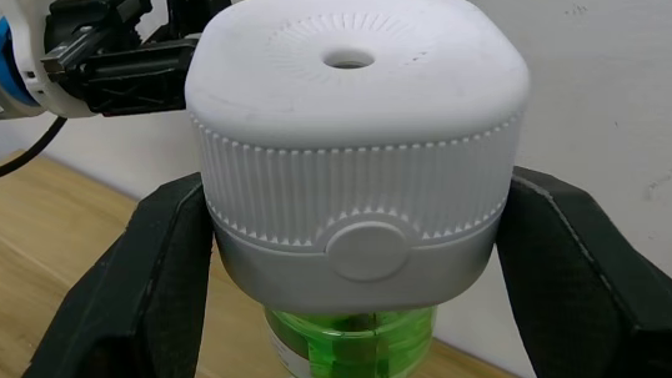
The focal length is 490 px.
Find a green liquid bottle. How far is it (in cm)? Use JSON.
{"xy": [360, 354], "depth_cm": 9.5}
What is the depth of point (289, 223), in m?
0.07
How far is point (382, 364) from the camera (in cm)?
9.9
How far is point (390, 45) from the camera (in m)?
0.08
